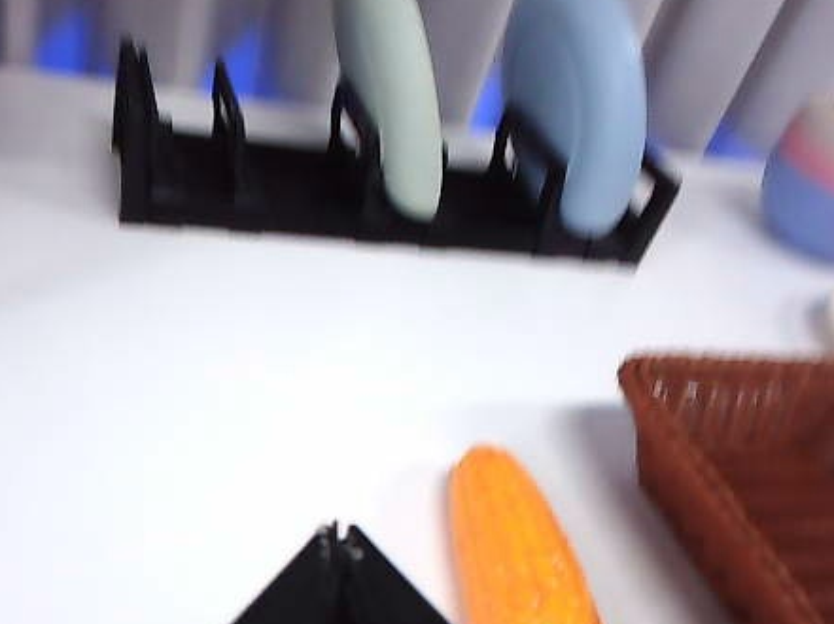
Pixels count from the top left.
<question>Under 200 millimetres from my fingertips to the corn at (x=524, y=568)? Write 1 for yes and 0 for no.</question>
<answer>0</answer>
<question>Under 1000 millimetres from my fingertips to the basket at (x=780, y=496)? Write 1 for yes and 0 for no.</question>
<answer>1</answer>
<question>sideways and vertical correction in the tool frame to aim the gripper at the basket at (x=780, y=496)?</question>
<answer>right 245 millimetres / down 157 millimetres</answer>
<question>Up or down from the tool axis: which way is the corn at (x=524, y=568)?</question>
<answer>down</answer>
